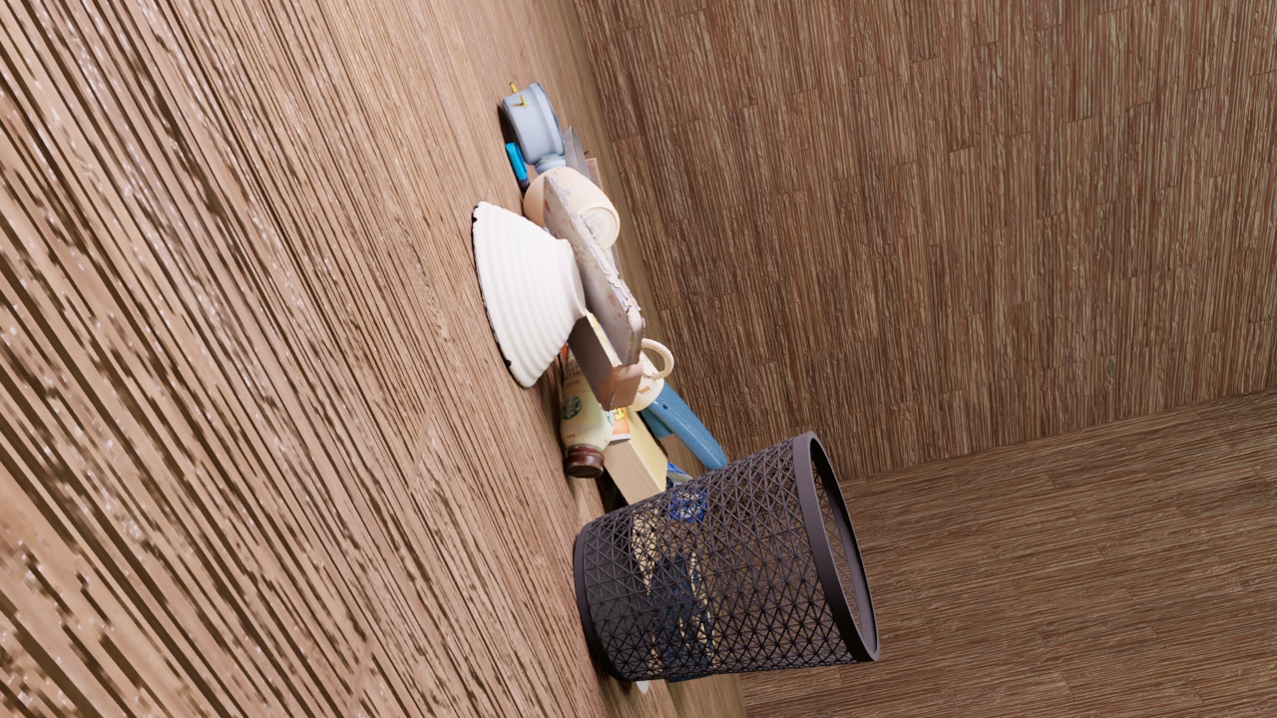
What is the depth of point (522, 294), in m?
0.82
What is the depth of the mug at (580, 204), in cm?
104.9
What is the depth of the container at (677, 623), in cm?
139.7
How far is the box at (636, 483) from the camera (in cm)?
123.2
